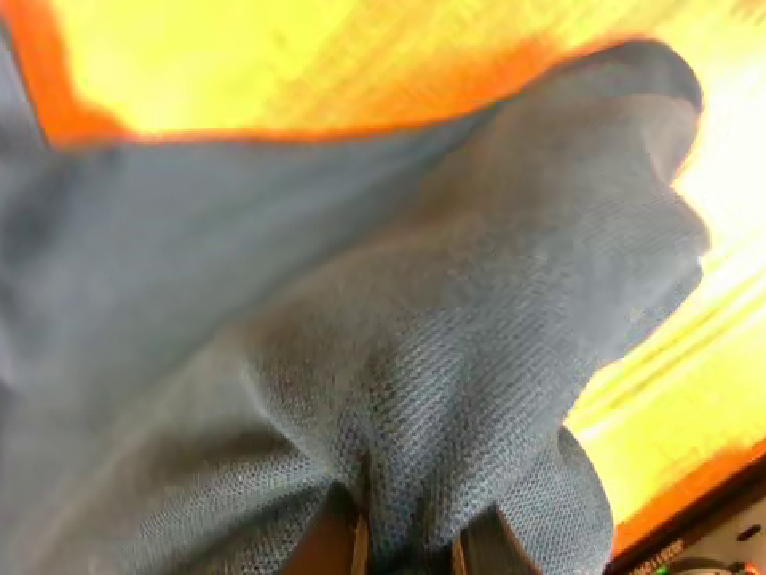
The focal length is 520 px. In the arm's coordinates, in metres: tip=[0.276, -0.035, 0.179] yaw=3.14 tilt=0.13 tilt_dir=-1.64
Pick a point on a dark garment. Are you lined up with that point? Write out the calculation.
Dark garment: pixel (141, 369)
Where the gripper would land: (413, 248)
Error right in the image ~ -0.152 m
Error up in the image ~ -0.067 m
Image right, in the arm's axes = (cos(yaw), sin(yaw)) = (cos(3.14), sin(3.14)) = (-1.000, 0.002)
Image up, in the arm's axes = (-sin(yaw), cos(yaw)) = (-0.002, -1.000)
Move = error right * image right + error up * image up = -0.152 * (-1.000, 0.002) + (-0.067) * (-0.002, -1.000) = (0.152, 0.067) m
Goal = tip + move = (0.276, -0.035) + (0.152, 0.067) = (0.428, 0.032) m
Distance to move = sqrt(0.152**2 + 0.067**2) = 0.166 m
Lined up (within 0.02 m)? 0.166 >= 0.02, so no
